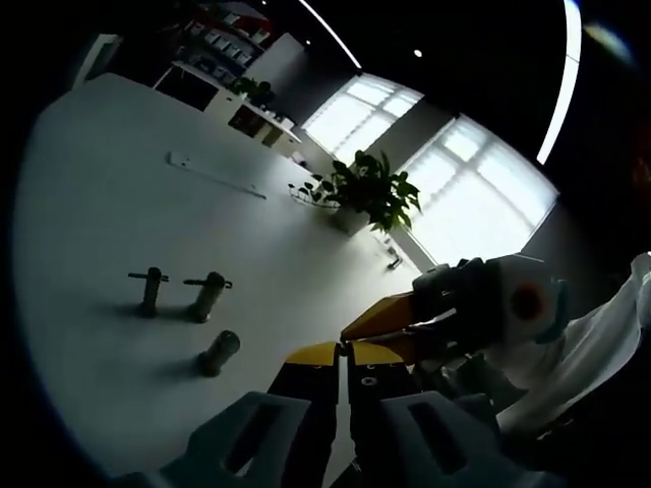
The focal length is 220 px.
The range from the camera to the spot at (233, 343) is 0.14 m.
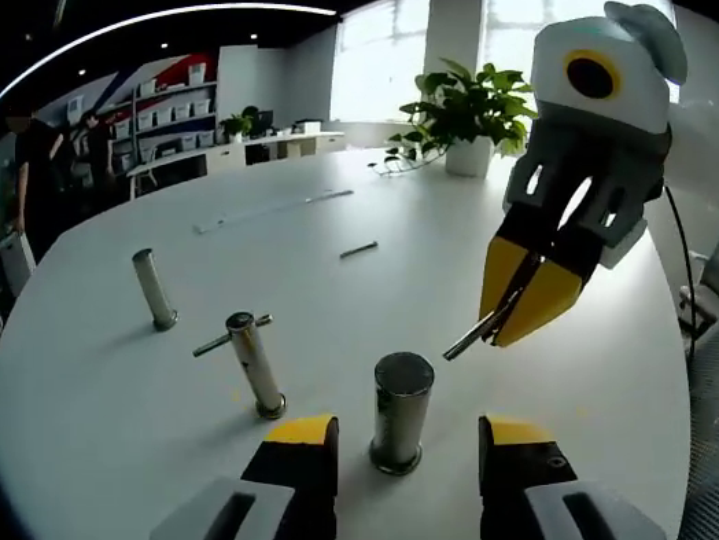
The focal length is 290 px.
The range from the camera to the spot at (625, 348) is 0.17 m.
